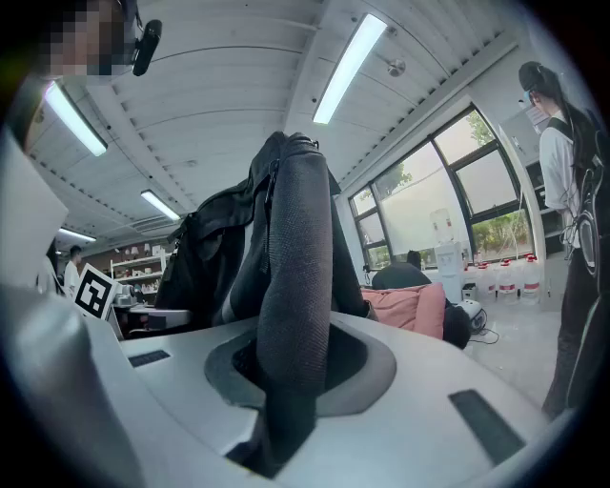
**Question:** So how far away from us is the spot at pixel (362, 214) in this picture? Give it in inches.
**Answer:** ~144.4 inches.

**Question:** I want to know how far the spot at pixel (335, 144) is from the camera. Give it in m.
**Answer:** ~2.176 metres.

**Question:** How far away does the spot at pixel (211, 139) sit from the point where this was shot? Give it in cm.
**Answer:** ~146.6 centimetres.

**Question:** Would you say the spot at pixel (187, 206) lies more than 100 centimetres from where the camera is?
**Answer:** Yes.

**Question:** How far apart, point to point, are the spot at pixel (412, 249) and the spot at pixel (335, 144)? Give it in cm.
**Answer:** ~246.2 centimetres.

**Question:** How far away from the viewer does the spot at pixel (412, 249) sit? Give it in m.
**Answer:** ~2.486 metres.

